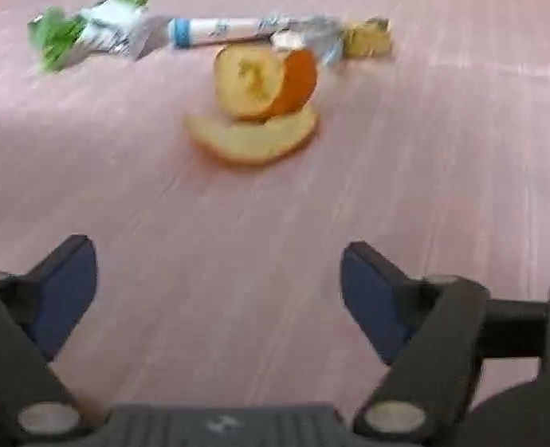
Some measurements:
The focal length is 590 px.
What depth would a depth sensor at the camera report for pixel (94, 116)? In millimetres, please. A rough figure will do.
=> 355 millimetres
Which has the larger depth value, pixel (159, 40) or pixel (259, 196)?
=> Pixel (159, 40)
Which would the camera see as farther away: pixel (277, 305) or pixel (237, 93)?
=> Pixel (237, 93)
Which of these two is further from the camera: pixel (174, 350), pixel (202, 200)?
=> Pixel (202, 200)
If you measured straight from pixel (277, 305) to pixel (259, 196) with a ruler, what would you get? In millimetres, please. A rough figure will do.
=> 73 millimetres
